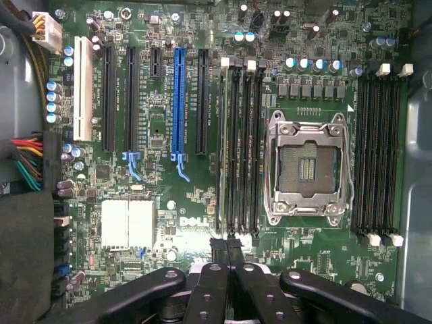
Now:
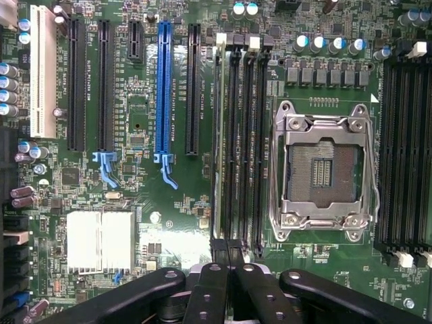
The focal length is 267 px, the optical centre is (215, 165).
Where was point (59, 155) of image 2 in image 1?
[93, 155]
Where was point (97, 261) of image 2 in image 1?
[125, 240]
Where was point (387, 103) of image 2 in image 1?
[361, 112]
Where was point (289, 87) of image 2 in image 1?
[280, 99]
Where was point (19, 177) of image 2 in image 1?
[62, 172]
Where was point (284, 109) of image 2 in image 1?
[276, 117]
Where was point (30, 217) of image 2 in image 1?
[70, 205]
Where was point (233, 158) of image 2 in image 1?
[234, 157]
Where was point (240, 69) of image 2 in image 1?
[240, 85]
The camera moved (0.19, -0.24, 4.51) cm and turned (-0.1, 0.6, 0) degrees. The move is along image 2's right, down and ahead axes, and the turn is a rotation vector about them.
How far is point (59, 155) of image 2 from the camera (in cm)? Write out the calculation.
In image 1: (93, 155)
Lens distortion: small
Corrected for the turn = (93, 155) rotated by (0.1, -0.6, 0) degrees = (90, 154)
Shift in x = 90 - 59 = 31 px
Pixels from centre = 90 - 215 = -125 px
Depth = (focal length * move right - pixels from centre * move ahead) / shift = (267 * 0.19 - (-125) * 4.51) / 31 = (50.73 - (-563.75)) / 31 = 614.48 / 31 = 19.8 cm
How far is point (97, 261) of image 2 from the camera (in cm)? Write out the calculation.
In image 1: (125, 240)
Lens distortion: small
Corrected for the turn = (125, 240) rotated by (0.1, -0.6, 0) degrees = (122, 240)
Shift in x = 122 - 97 = 25 px
Pixels from centre = 122 - 215 = -93 px
Depth = (focal length * move right - pixels from centre * move ahead) / shift = (267 * 0.19 - (-93) * 4.51) / 25 = (50.73 - (-419.43)) / 25 = 470.16 / 25 = 18.8 cm
